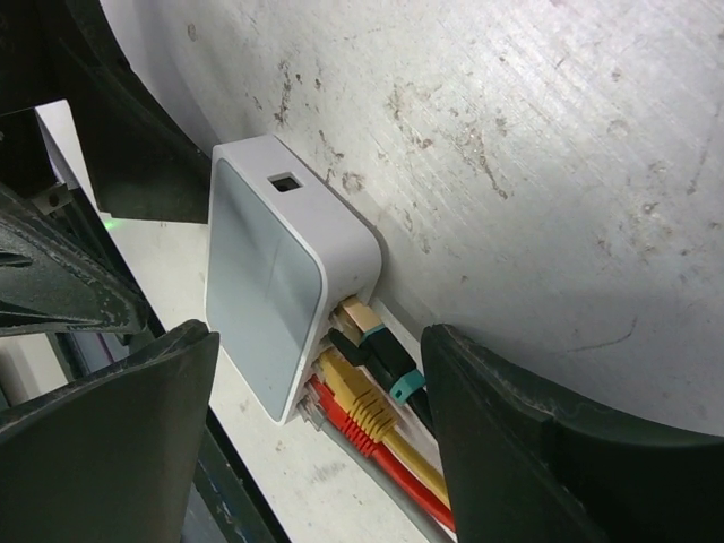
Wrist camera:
**closer one? the surface at (46, 218) / the surface at (598, 197)
(A) the surface at (46, 218)
(B) the surface at (598, 197)**
B

**what depth is the surface at (585, 338) at
(A) 40.6 cm
(B) 22.0 cm
(C) 11.9 cm**
C

**How far apart, point to point, are the surface at (46, 218) and the surface at (598, 197)?
(A) 14.2 cm
(B) 55.4 cm
(C) 7.2 cm
(D) 28.1 cm**
A

**What is the depth value of the surface at (625, 342)?
(A) 24.5 cm
(B) 11.2 cm
(C) 16.6 cm**
B

**What distance is the surface at (8, 269) from the camera at?
(A) 21.4 cm
(B) 13.6 cm**
B

**What distance is the surface at (384, 481) from the camera at?
(A) 10.8 cm
(B) 27.4 cm
(C) 6.7 cm
(D) 17.2 cm**
D

**How far into the scene is the surface at (225, 39), counting from the camera?
(A) 10.3 cm
(B) 17.7 cm**
B

**Not the pixel distance, the real one: how far is the surface at (384, 481) from the surface at (8, 269)?
(A) 13.8 cm
(B) 25.3 cm**
A

